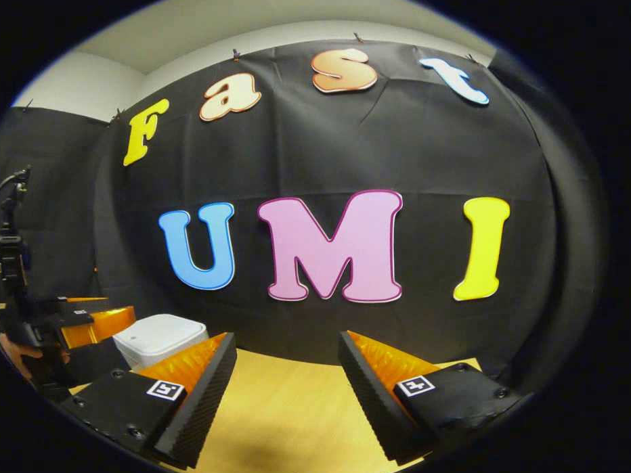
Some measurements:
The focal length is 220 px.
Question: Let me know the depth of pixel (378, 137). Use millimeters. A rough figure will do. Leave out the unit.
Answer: 518

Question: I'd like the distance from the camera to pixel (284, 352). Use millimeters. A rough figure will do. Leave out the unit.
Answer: 676

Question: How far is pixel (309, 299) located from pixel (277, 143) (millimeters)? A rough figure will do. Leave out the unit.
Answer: 517

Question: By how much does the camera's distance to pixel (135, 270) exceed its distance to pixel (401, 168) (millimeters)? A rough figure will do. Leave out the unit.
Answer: 284

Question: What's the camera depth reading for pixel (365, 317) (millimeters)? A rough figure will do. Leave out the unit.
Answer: 581

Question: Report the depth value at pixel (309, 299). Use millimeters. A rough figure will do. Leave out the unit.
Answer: 609

